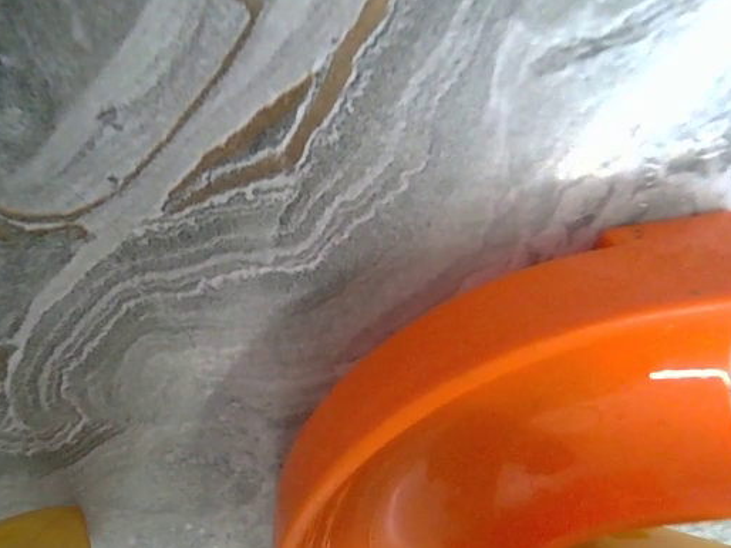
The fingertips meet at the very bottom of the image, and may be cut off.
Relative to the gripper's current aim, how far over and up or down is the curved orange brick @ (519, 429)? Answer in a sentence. The move is 1.1 inches to the right and 1.2 inches up.
